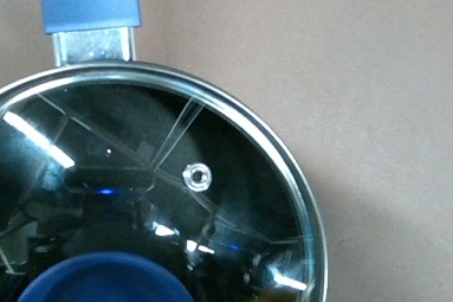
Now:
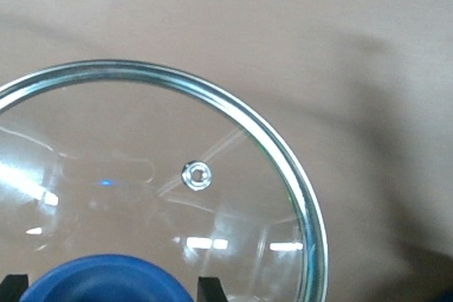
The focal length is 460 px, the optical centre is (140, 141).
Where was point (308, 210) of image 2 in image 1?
moved
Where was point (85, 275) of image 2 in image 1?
moved
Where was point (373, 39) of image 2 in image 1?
out of view
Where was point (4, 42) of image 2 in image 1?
out of view
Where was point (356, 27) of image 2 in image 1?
out of view
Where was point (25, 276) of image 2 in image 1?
on the gripper
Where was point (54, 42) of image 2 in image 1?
out of view
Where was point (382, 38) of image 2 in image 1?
out of view
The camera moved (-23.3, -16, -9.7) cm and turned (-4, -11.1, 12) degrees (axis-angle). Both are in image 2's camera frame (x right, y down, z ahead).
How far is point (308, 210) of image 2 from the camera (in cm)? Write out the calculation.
Same point in image 1: it moved, so can't triangulate
Depth by eye ≈ 18.3 cm
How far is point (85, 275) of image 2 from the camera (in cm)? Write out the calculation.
Same point in image 1: it moved, so can't triangulate
Depth by eye ≈ 14.4 cm
